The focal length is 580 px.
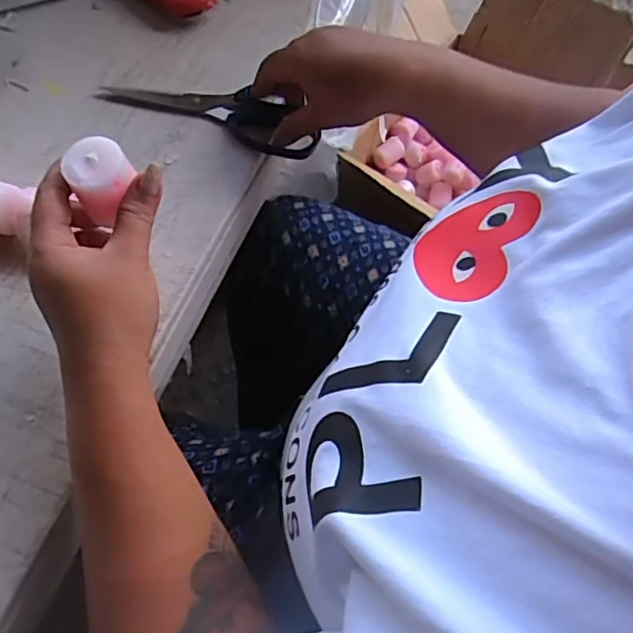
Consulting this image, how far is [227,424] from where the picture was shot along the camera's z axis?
1146 mm

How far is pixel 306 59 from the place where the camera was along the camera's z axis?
0.41 m

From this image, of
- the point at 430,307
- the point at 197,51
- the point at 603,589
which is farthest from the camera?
the point at 197,51

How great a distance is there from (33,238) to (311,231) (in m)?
0.33

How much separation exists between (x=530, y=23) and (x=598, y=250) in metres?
0.87

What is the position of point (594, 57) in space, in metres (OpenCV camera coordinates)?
(0.445, -0.415, 0.928)

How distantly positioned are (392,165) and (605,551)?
2.909ft

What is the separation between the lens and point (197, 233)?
42.9cm

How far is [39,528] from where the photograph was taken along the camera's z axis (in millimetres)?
336

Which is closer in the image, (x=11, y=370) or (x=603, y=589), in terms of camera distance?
(x=603, y=589)

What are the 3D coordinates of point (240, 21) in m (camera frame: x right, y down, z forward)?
(-0.069, -0.270, 0.531)

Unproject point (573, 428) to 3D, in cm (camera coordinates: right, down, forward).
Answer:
(8.2, 3.6, 18.5)

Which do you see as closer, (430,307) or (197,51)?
(430,307)

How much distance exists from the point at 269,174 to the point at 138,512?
288 millimetres

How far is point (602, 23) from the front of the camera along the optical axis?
91.1 cm

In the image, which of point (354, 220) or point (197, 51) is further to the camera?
point (354, 220)

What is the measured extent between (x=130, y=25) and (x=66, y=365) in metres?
0.37

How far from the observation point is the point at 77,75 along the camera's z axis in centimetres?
50.0

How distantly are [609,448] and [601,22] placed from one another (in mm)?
963

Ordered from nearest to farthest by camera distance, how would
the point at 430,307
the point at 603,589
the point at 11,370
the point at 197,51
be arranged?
the point at 603,589 → the point at 430,307 → the point at 11,370 → the point at 197,51

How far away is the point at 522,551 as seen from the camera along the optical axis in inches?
6.54

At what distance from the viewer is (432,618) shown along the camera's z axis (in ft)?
0.53

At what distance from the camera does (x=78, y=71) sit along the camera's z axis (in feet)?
1.65
